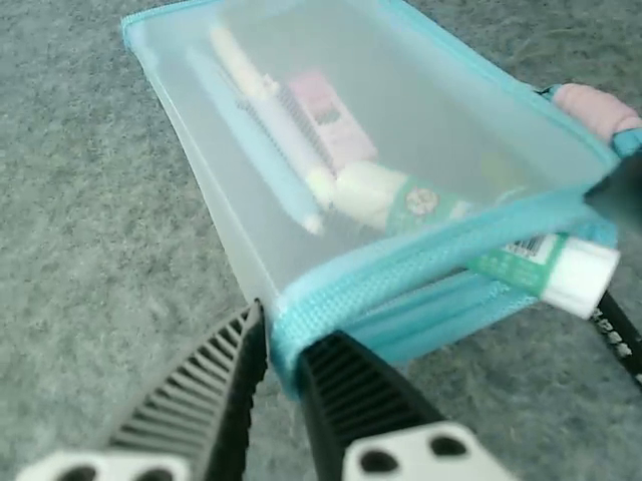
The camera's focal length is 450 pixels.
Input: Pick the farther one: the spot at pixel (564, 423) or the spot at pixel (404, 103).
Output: spot at pixel (404, 103)
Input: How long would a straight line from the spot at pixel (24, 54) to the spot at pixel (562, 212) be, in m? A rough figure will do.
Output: 0.29
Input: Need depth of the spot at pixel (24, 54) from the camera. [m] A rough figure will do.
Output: 0.26
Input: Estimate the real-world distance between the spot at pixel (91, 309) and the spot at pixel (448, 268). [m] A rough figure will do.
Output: 0.15
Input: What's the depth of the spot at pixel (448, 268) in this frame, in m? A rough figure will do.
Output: 0.12
